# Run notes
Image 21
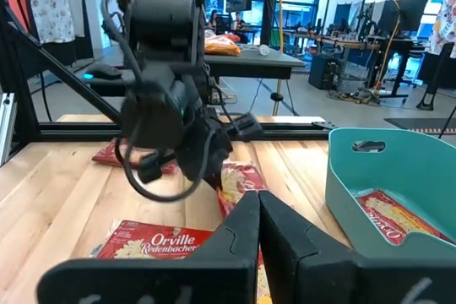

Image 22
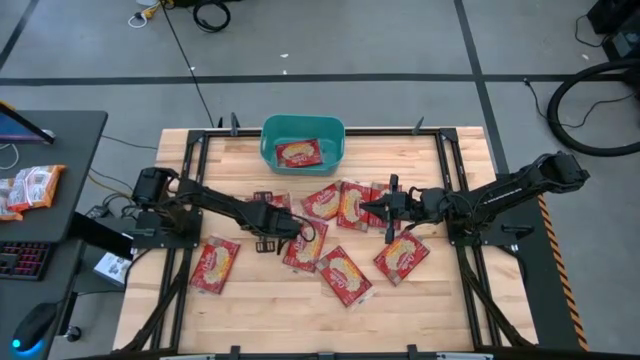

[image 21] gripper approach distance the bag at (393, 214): 26.5 centimeters.
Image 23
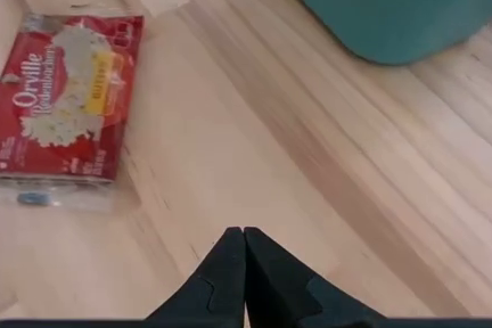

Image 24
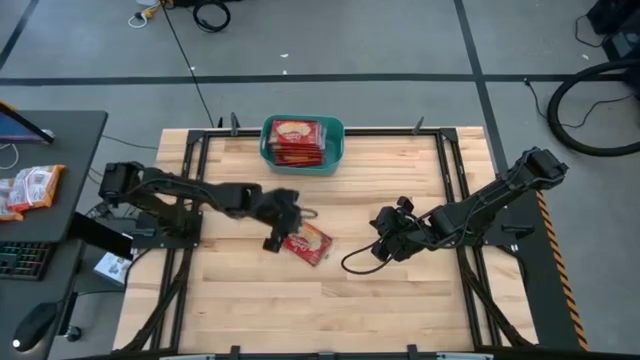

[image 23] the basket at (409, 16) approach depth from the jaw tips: 19.4 centimeters.
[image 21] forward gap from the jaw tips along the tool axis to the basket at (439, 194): 27.1 centimeters.
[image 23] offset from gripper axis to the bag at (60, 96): 12.4 centimeters left, then 1.6 centimeters up.
